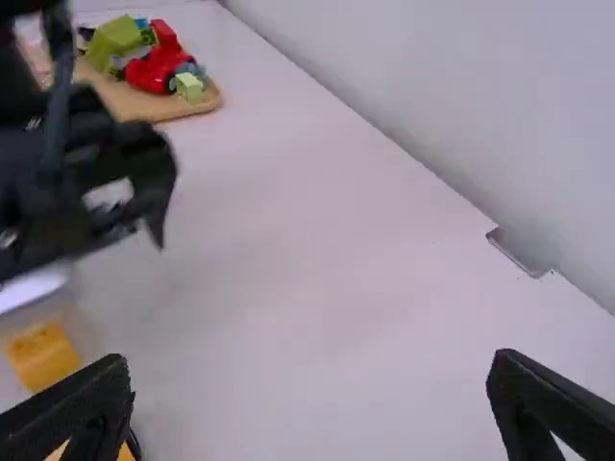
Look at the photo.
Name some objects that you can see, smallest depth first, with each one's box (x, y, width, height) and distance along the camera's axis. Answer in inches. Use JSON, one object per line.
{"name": "orange block", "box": [6, 322, 76, 71], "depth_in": 9.5}
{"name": "green toy block", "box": [176, 73, 28, 31], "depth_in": 18.3}
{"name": "red toy car", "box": [125, 19, 71, 75], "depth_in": 18.9}
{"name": "green toy block", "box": [86, 15, 56, 57], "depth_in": 19.0}
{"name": "green toy block", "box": [139, 27, 19, 19], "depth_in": 20.9}

